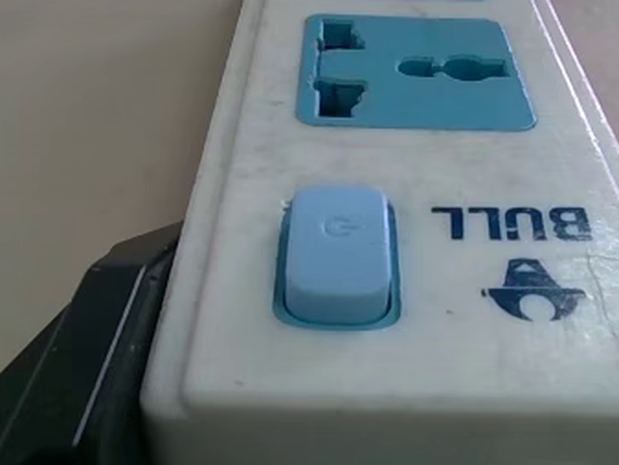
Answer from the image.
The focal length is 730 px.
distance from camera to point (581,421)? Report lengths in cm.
I'd estimate 6.6 cm.
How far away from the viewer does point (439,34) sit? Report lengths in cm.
I'd say 11.5 cm.
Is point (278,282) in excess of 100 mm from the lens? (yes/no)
no
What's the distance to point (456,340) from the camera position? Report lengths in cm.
Estimated at 7.1 cm.
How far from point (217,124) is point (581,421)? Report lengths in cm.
About 6.0 cm.
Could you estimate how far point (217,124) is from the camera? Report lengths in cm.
I'd say 10.0 cm.
